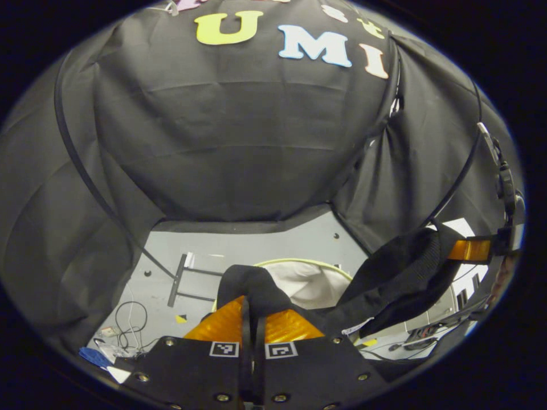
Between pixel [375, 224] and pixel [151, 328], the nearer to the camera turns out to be pixel [151, 328].
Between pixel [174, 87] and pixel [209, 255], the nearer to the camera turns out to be pixel [174, 87].
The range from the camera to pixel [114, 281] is 531 mm.
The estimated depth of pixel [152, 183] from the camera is 726 mm.
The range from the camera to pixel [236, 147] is 702 mm.
